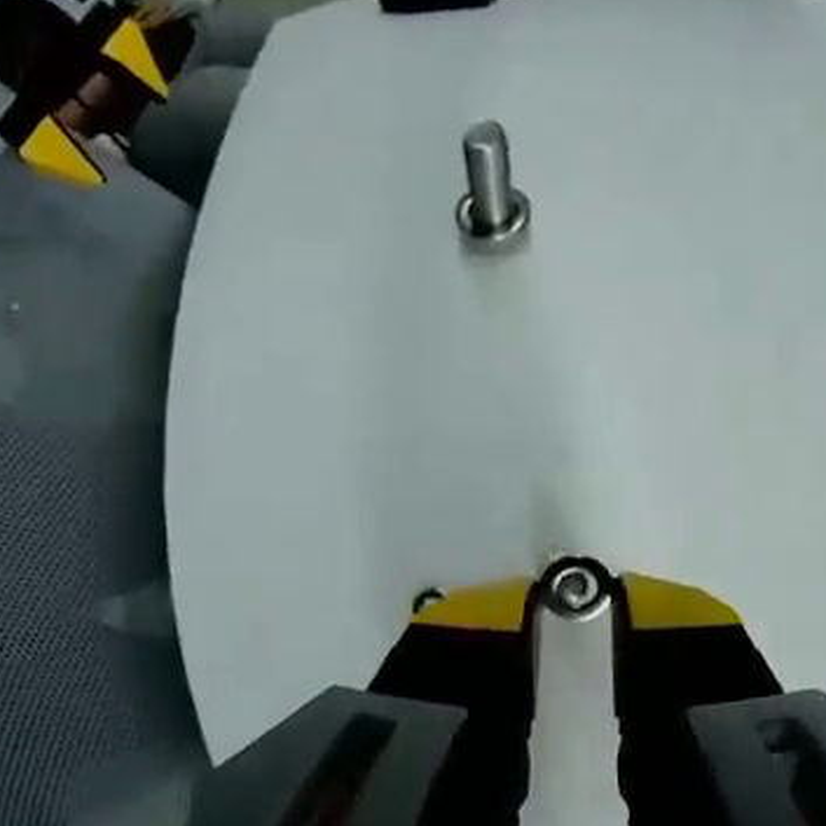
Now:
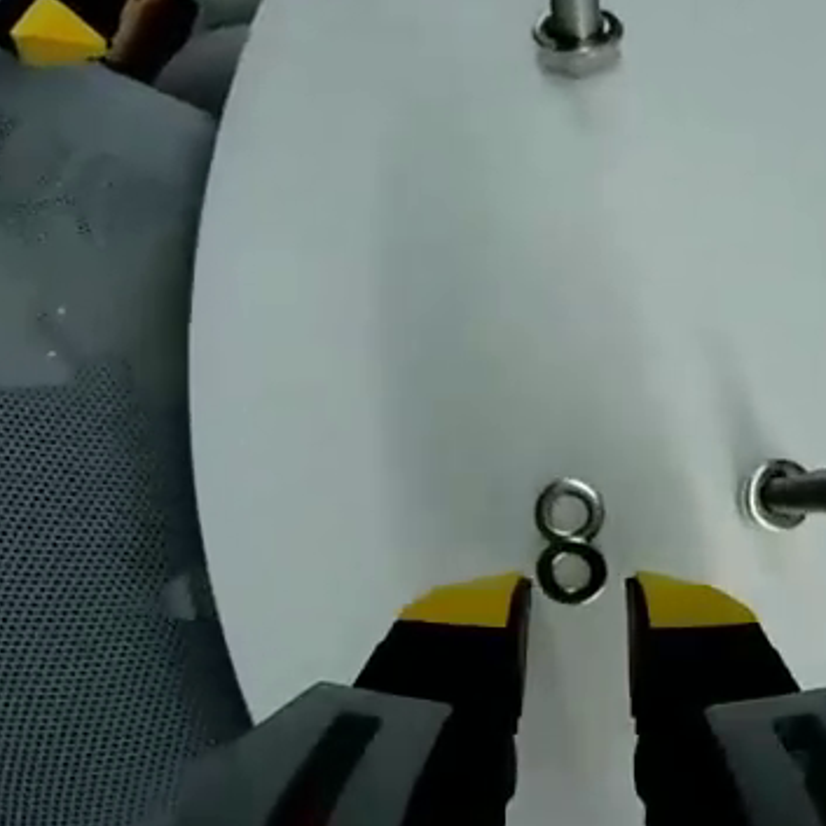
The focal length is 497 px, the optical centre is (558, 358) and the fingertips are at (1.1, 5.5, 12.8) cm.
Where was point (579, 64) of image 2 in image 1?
[492, 245]
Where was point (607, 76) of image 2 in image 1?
[517, 255]
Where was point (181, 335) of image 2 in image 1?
[158, 396]
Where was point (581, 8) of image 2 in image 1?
[495, 203]
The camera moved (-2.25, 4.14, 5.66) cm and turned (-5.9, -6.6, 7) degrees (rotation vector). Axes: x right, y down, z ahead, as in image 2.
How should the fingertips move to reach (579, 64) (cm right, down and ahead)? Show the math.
Match in image 1: (492, 245)
Lens distortion: too large to triangulate
Estimated depth ≈ 17.4 cm
Right of the camera ≈ 0.8 cm
Down from the camera ≈ -11.8 cm
Offset = (right, down, depth) - fingertips = (0.8, -11.8, 17.4) - (1.1, 5.5, 12.8) = (-0.3, -17.3, 4.6) cm
If I closed now, would that point be between the fingertips? no
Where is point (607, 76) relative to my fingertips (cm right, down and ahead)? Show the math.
Match in image 1: (517, 255)
Lens distortion: too large to triangulate
Estimated depth ≈ 17.9 cm
Right of the camera ≈ 2.0 cm
Down from the camera ≈ -11.6 cm
Offset = (right, down, depth) - fingertips = (2.0, -11.6, 17.9) - (1.1, 5.5, 12.8) = (0.9, -17.1, 5.1) cm
If I closed now, would that point be between the fingertips? no
